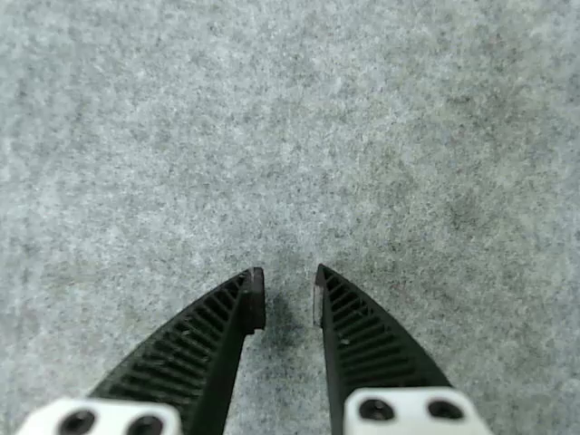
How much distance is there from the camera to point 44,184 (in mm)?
141

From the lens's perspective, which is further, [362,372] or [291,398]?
[291,398]

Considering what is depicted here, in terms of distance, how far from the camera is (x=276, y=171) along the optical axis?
0.143 meters

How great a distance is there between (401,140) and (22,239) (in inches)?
5.24

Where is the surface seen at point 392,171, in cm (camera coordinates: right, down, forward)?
(3.9, -1.4, 14.2)

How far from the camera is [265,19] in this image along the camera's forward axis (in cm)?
14.6

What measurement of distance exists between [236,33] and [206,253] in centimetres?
7.8

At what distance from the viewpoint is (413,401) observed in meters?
0.070

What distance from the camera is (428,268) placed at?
0.458 feet

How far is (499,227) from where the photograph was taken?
141mm

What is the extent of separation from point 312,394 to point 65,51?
14.5 centimetres

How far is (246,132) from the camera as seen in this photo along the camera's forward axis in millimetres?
142

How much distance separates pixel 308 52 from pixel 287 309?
3.54 inches

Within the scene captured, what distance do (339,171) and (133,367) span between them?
8.9 cm

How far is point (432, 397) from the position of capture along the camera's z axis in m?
0.071

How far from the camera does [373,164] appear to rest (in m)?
0.142

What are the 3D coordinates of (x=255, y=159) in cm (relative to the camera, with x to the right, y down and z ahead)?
(-0.8, -1.8, 14.3)

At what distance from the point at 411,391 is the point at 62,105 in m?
0.139

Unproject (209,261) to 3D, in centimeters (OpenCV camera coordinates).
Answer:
(-2.4, 1.7, 14.1)

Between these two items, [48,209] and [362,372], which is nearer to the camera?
[362,372]
